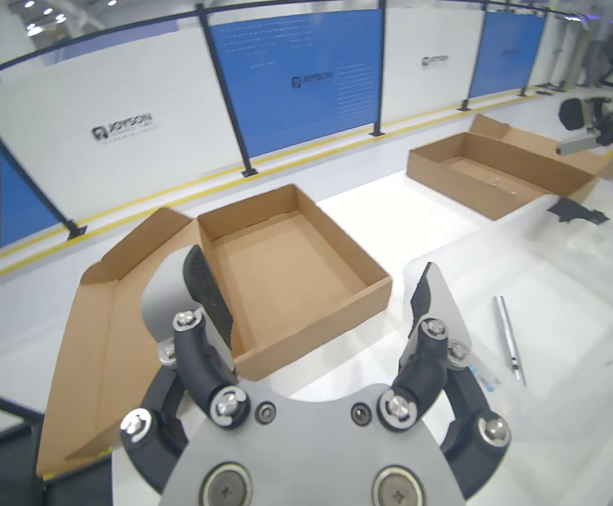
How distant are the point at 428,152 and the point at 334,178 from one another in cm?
117.1

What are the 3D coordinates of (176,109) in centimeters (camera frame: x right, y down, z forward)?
(-85.7, -95.9, 147.1)

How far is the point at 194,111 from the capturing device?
5.020ft

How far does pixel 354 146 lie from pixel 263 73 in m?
0.945

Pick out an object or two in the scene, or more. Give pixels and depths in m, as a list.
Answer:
- rod (506,335): 0.279 m

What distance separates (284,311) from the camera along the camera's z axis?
358mm

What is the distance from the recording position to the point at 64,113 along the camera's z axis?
118.7 cm

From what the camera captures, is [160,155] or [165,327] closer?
[165,327]

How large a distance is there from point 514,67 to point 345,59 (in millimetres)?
2192

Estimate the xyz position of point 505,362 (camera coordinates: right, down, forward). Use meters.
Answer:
(0.237, 0.129, 0.255)

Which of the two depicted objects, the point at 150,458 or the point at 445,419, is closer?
the point at 150,458

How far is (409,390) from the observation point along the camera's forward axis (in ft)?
0.218

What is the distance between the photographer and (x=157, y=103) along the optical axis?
1403mm

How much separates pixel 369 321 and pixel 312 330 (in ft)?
0.320

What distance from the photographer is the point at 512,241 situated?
0.366 m

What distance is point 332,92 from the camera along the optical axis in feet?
6.257

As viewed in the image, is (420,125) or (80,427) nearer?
(80,427)

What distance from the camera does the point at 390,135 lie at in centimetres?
214.5
